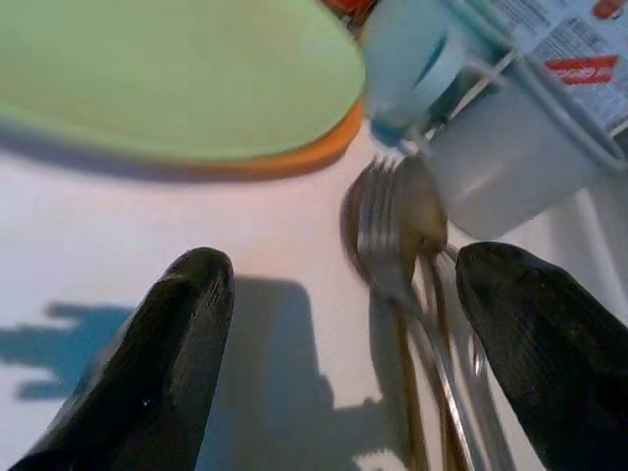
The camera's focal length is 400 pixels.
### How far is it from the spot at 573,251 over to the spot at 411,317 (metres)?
0.190 m

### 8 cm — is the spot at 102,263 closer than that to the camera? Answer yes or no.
No

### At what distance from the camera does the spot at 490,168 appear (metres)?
0.214 m

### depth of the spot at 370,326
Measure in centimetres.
15.5 cm

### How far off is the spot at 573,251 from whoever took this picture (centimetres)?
27.9 cm

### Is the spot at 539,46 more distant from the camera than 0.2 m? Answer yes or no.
Yes

